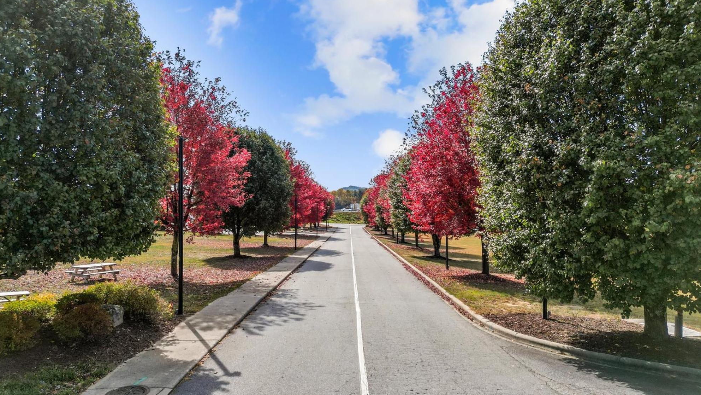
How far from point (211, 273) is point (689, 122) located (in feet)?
57.0

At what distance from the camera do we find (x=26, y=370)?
590cm

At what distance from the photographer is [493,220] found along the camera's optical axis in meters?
10.1

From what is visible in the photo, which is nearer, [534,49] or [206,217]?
[534,49]

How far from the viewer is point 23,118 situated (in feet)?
19.2

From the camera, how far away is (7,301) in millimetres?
9515

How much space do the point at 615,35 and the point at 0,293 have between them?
15.5 metres

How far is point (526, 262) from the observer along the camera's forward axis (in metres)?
8.47

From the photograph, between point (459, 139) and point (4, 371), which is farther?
point (459, 139)

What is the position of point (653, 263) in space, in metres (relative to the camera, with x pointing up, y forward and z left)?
(-1.14, 6.37, -5.21)

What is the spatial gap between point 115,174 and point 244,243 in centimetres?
3189

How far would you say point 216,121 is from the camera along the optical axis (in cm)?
1725

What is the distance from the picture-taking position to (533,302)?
502 inches

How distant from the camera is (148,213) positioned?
314 inches

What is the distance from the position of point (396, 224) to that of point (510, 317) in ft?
72.5

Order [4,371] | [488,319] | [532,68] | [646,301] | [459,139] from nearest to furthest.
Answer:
[4,371]
[646,301]
[532,68]
[488,319]
[459,139]

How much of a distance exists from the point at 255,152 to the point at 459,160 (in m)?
16.0

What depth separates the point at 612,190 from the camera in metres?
6.60

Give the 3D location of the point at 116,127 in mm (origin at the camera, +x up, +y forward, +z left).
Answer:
(1341, 7138, 4507)

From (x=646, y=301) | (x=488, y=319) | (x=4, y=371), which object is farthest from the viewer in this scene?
(x=488, y=319)

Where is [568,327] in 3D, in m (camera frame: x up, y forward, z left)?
(-3.30, 9.37, -5.51)

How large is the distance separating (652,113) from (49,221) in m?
10.5
